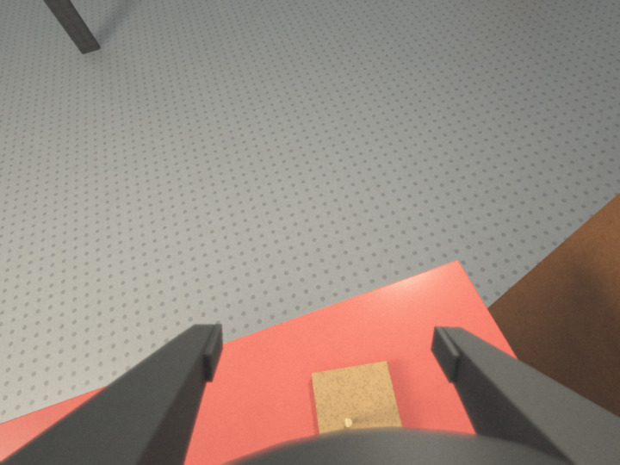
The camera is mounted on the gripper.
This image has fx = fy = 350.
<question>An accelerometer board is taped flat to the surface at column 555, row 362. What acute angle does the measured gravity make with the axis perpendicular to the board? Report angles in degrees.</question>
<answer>90 deg</answer>
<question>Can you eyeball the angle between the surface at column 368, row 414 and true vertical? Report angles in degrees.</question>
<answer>90 deg</answer>
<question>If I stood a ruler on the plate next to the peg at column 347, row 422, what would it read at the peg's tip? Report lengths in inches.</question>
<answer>2 in</answer>
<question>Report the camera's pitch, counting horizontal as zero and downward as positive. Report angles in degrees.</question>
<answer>61 deg</answer>
